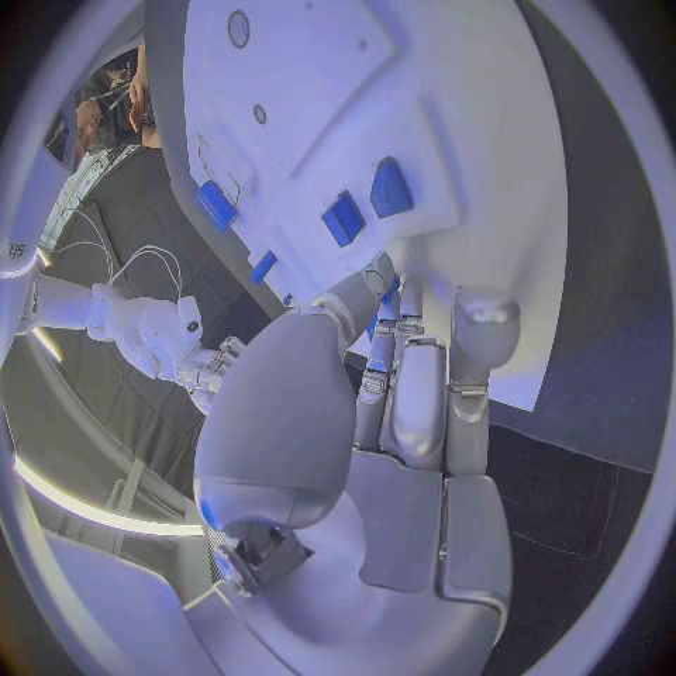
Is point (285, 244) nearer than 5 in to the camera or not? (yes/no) no
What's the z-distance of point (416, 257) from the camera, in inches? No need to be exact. 5 in
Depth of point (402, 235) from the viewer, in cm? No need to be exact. 10 cm
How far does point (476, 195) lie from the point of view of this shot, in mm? 65 mm
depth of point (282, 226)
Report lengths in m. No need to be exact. 0.19 m
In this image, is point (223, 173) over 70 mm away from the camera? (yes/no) yes
